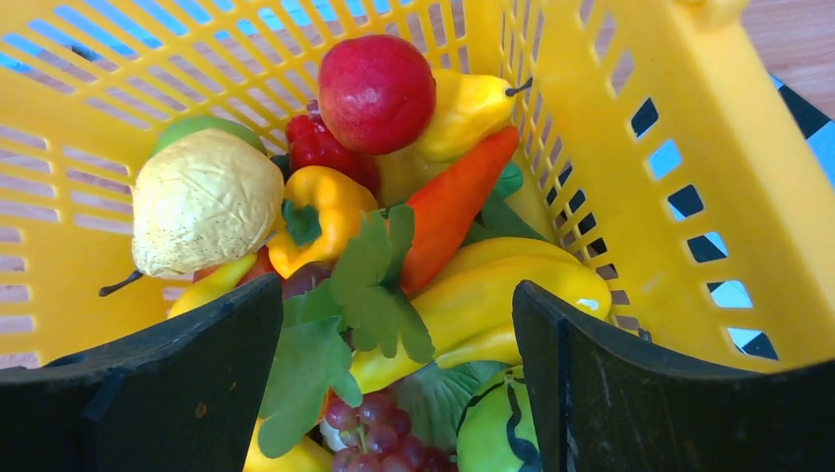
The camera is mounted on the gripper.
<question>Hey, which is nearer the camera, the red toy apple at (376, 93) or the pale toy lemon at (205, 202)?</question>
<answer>the pale toy lemon</answer>
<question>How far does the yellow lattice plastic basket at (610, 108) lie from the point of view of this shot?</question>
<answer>16.6 cm</answer>
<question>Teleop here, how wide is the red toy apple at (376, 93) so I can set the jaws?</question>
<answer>6.9 cm</answer>
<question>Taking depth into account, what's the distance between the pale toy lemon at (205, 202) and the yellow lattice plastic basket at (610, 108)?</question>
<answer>18.6 cm</answer>
